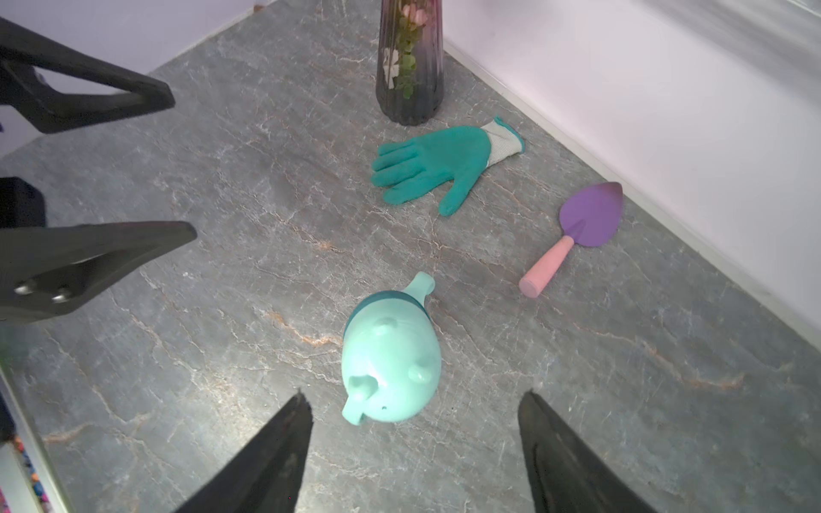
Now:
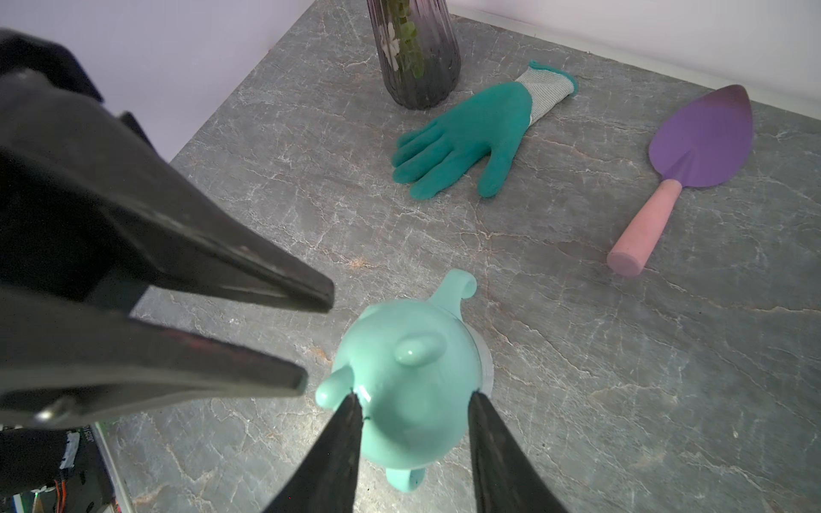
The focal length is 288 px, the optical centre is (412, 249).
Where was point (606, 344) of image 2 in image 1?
[507, 342]
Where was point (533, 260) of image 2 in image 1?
[469, 272]
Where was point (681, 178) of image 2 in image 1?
[575, 237]
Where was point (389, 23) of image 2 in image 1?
[394, 50]
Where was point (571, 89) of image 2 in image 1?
[520, 148]
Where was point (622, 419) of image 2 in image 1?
[507, 394]
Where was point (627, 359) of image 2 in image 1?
[517, 354]
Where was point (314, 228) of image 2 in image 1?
[286, 203]
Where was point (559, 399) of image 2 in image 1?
[468, 377]
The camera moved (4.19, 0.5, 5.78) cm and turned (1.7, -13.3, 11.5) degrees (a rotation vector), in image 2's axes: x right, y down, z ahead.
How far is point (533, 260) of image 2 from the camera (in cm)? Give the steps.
Match in image 1: (469, 272)
Lens distortion: small
Corrected for the turn = (469, 272) rotated by (-1.7, 13.3, -11.5) degrees = (548, 263)
Disparity in x = 548 − 533 = 15 px
Pixels from centre = 548 − 412 = 136 px
Depth = (focal length × move right − pixels from centre × move ahead) / disparity = (288 × 4.19 − 136 × 5.78) / 15 = (1206.72 − 786.08) / 15 = 420.64 / 15 = 28.0 cm
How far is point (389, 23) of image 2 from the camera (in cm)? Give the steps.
Match in image 1: (394, 50)
Lens distortion: small, but non-square pixels can throw off triangulation
Depth by eye ≈ 30.8 cm
